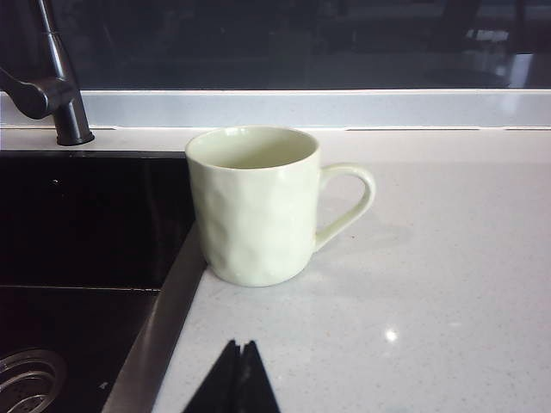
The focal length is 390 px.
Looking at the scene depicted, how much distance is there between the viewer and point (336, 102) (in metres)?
0.574

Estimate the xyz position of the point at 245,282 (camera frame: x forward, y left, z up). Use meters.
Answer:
(0.272, 0.024, -0.054)

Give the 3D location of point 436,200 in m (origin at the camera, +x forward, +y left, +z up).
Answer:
(0.386, -0.153, 0.005)

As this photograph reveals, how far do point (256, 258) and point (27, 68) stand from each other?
1.796ft

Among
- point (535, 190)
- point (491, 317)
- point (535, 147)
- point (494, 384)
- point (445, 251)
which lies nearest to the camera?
point (494, 384)

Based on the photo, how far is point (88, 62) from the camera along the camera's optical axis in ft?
1.921

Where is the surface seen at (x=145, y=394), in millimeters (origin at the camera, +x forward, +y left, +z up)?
(200, 68, -96)

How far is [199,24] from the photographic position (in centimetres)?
55.4

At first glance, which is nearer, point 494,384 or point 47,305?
point 494,384

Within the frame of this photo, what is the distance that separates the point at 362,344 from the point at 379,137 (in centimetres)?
38.7

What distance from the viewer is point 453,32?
0.541 metres

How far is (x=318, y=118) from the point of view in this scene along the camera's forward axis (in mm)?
585

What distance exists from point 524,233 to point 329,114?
1.070 ft

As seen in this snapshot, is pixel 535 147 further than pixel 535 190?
Yes

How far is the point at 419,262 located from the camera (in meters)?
0.297

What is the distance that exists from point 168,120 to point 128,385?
0.463 m

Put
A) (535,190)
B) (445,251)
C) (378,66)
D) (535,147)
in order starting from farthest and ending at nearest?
(378,66) → (535,147) → (535,190) → (445,251)

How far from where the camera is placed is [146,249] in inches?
17.14

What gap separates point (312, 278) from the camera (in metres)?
0.282

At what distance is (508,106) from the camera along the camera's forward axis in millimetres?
562

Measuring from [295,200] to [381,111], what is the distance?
36.8 cm

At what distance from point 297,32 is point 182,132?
0.220 metres

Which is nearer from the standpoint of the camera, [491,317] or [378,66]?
[491,317]
